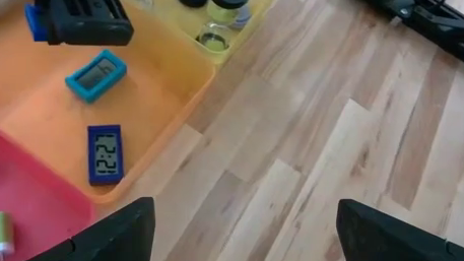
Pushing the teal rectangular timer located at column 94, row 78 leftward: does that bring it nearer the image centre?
no
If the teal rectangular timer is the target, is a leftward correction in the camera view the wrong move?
no
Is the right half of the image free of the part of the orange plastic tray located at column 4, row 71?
yes
